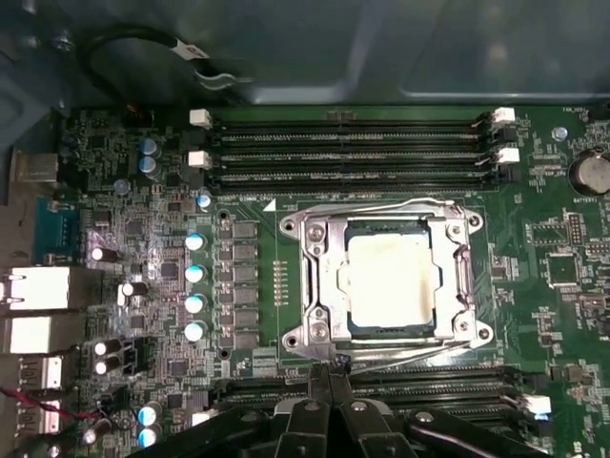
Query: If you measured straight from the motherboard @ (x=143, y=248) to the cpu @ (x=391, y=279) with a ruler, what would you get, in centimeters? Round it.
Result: 12 centimeters
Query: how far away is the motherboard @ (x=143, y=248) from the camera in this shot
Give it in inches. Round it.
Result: 7 inches
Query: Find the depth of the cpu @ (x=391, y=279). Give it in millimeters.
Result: 181 millimeters
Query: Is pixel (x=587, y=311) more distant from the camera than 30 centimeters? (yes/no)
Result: No
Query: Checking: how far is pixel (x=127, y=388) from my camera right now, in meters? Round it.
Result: 0.18 meters
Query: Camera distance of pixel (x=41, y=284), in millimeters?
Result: 152 millimeters
